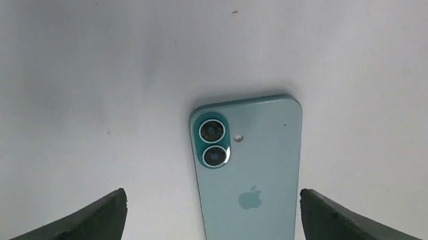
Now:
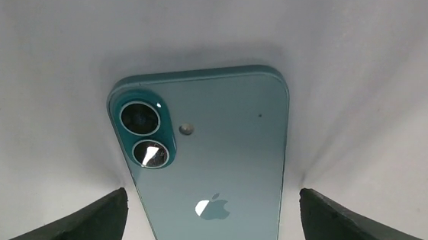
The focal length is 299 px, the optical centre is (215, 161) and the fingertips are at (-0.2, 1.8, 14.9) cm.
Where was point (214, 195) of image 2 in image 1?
[252, 186]
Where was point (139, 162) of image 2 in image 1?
[206, 163]
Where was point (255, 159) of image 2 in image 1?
[281, 158]
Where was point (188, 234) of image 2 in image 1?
[231, 224]
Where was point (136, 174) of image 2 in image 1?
[200, 174]
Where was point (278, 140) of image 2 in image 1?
[296, 144]
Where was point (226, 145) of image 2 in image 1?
[263, 147]
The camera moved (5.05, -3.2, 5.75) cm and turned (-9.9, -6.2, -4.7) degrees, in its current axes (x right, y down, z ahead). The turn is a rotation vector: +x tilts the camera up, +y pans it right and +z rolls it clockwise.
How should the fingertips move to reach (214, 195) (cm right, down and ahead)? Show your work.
Same point in image 1: (252, 186)
Lens distortion: small
Corrected for the turn = (252, 186) rotated by (9.9, 6.2, 4.7) degrees = (285, 139)
Parallax in x = 285 - 214 = 71 px
Pixels from centre = 285 - 215 = 70 px
Depth = (focal length * move right - pixels from centre * move ahead) / parallax = (299 * 5.05 - 70 * 5.75) / 71 = (1509.95 - 402.5) / 71 = 1107.45 / 71 = 15.6 cm
Right of the camera = (x - centre x) * depth / focal length = (214 - 215) * 15.6 / 299 = -0.1 cm
Down from the camera = (y - centre y) * depth / focal length = (195 - 161) * 15.6 / 299 = 1.8 cm
Offset = (right, down, depth) - fingertips = (-0.1, 1.8, 15.6) - (-0.2, 1.8, 14.9) = (0.1, 0.0, 0.7) cm
Is that point where the fingertips would close? yes
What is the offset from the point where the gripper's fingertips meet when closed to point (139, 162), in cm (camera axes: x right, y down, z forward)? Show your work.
Same point in image 1: (206, 163)
Lens distortion: small
Corrected for the turn = (206, 163) rotated by (9.9, 6.2, 4.7) degrees = (241, 111)
Parallax in x = 241 - 139 = 102 px
Pixels from centre = 241 - 215 = 26 px
Depth = (focal length * move right - pixels from centre * move ahead) / parallax = (299 * 5.05 - 26 * 5.75) / 102 = (1509.95 - 149.5) / 102 = 1360.45 / 102 = 13.3 cm
Right of the camera = (x - centre x) * depth / focal length = (139 - 215) * 13.3 / 299 = -3.4 cm
Down from the camera = (y - centre y) * depth / focal length = (162 - 161) * 13.3 / 299 = 0.0 cm
Offset = (right, down, depth) - fingertips = (-3.4, 0.0, 13.3) - (-0.2, 1.8, 14.9) = (-3.2, -1.8, -1.6) cm
Is that point where the fingertips would close? no
